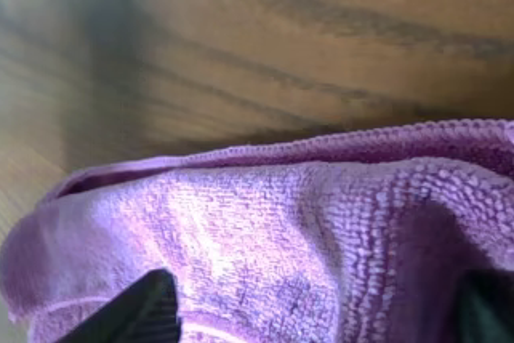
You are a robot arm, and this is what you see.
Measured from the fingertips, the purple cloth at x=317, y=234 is 2.1 cm away.
